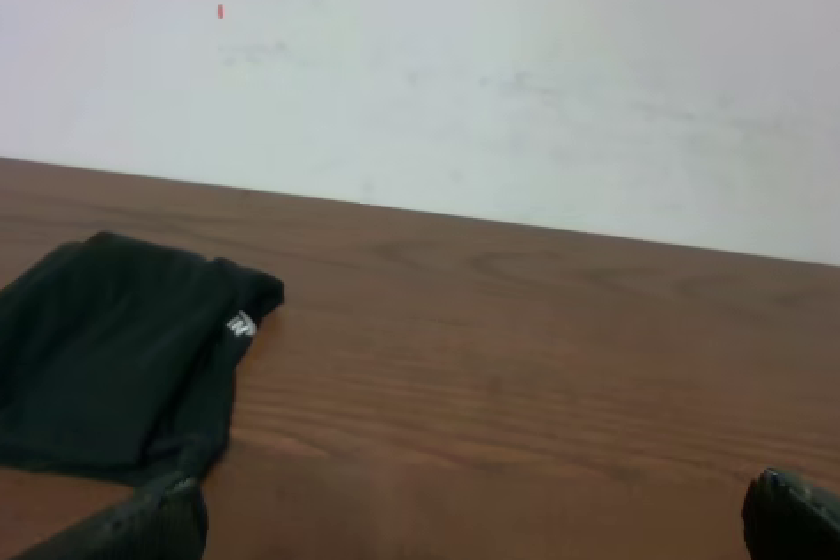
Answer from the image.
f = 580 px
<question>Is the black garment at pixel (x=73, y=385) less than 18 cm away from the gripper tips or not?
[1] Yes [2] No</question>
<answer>[2]</answer>
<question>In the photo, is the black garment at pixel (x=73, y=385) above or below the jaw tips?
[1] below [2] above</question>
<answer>[2]</answer>
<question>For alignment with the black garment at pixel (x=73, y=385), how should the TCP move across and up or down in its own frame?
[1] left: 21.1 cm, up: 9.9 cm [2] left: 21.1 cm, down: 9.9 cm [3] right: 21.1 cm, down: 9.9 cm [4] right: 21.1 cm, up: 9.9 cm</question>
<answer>[2]</answer>
